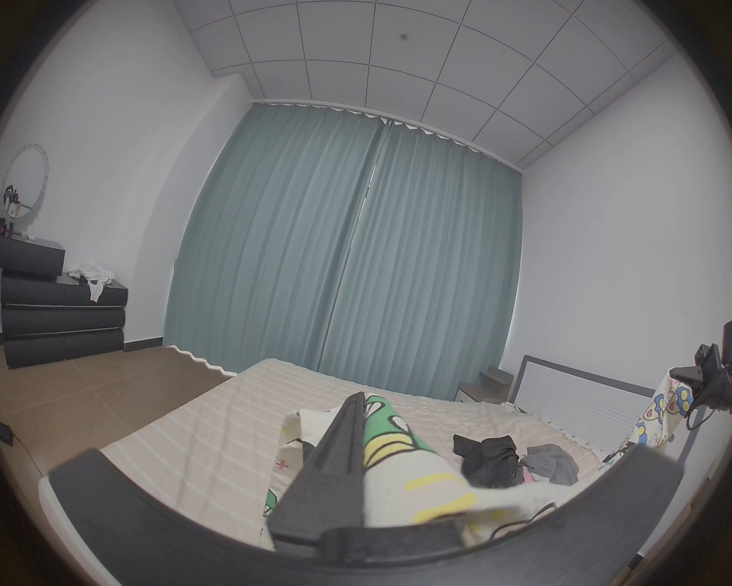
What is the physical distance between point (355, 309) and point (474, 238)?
1285 millimetres

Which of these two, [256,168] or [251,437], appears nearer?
[251,437]

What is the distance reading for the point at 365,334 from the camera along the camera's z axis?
157.0 centimetres

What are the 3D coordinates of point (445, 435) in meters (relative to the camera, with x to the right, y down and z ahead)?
(0.406, 0.717, 0.819)

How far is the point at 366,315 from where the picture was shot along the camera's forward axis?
1579 mm

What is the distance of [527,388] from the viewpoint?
119.6cm

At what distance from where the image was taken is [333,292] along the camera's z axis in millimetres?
1564

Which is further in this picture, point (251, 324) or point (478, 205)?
point (478, 205)

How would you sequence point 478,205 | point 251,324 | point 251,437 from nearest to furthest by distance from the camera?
point 251,437 < point 251,324 < point 478,205

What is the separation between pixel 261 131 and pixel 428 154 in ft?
5.887

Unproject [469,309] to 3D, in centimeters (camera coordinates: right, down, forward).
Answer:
(94.0, 15.4, 164.8)

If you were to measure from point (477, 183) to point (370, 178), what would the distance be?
3.696ft

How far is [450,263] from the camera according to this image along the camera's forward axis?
5.412ft

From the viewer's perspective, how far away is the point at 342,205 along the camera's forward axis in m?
1.604

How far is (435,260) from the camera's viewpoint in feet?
5.384

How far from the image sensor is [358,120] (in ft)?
5.500

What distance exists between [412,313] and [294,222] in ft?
4.115

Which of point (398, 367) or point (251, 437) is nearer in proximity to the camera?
point (251, 437)

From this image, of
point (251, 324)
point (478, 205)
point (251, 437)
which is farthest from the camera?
point (478, 205)

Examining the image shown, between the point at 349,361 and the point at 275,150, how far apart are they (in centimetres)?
211.8

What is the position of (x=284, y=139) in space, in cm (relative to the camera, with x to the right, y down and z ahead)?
(-82.5, -156.4, 160.9)

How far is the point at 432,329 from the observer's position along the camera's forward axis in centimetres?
161.2

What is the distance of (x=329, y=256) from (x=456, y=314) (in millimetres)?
1196
